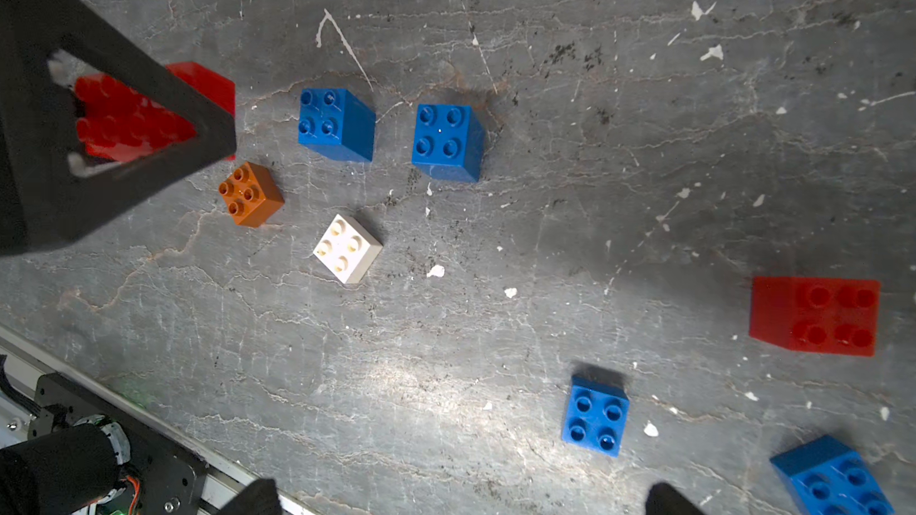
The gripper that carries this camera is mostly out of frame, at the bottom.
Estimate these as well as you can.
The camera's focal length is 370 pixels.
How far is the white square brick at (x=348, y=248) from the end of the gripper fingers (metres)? 0.185 metres
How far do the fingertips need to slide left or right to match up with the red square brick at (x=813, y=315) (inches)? 6.1 inches to the right
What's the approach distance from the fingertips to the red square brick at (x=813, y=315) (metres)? 0.084 metres
